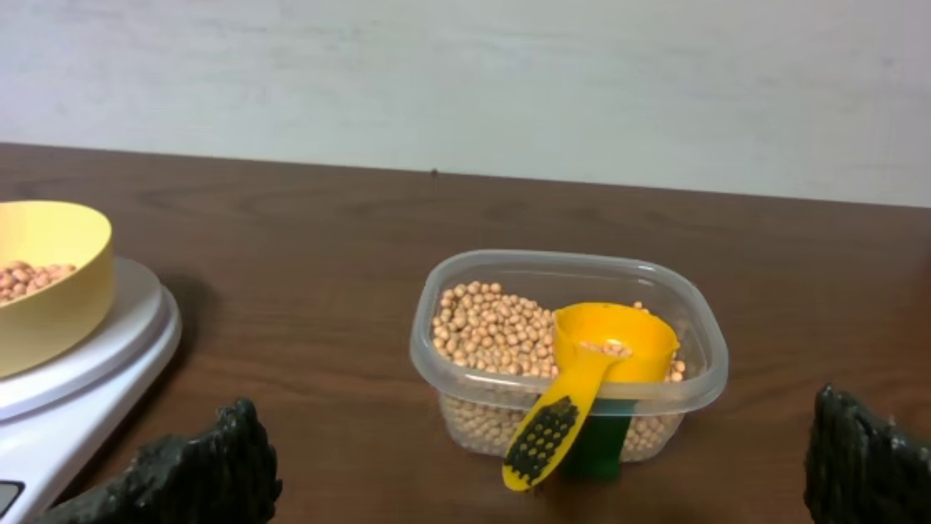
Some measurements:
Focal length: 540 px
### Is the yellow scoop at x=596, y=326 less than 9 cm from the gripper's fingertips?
nope

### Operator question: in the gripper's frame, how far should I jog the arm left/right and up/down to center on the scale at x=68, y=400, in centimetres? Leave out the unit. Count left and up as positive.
(22.9, -10.1)

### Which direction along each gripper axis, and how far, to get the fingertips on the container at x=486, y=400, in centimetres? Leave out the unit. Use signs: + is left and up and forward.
(1.9, -8.2, 11.9)

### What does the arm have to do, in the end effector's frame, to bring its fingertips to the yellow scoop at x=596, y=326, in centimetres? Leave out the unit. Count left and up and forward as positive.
(-3.8, -9.1, 19.7)

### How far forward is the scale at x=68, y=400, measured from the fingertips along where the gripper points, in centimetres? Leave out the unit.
14.0

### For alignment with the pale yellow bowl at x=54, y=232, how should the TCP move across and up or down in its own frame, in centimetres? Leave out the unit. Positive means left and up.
(27.4, -4.1)

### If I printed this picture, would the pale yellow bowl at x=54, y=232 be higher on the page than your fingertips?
yep

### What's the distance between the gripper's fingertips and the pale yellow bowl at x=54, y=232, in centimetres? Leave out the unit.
35.0

